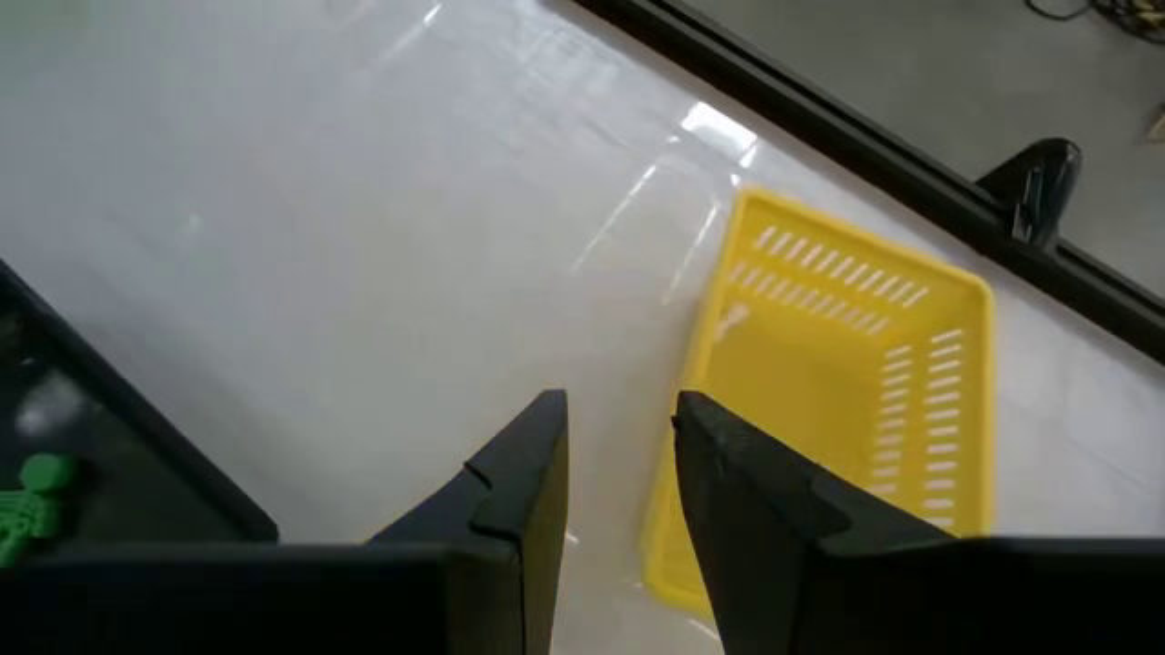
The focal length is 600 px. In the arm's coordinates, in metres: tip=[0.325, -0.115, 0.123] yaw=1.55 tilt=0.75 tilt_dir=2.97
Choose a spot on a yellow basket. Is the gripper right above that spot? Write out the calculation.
Yellow basket: at (843, 352)
Going straight down, the gripper lands at: (560, 494)
Offset right in the picture ≈ 0.131 m
Offset up in the picture ≈ 0.065 m
Picture right, in the arm's axes = (cos(yaw), sin(yaw)) = (cos(1.55), sin(1.55)) = (0.021, 1.000)
Picture up, in the arm's axes = (-sin(yaw), cos(yaw)) = (-1.000, 0.021)
Move = offset right × picture right + offset up × picture up = 0.131 × (0.021, 1.000) + 0.065 × (-1.000, 0.021) = (-0.062, 0.132) m
Target = tip + move = (0.325, -0.115) + (-0.062, 0.132) = (0.263, 0.017) m
Distance to move = √((-0.062)² + 0.132²) = 0.146 m
Lined up (within 0.02 m)? 0.146 ≥ 0.02, so no
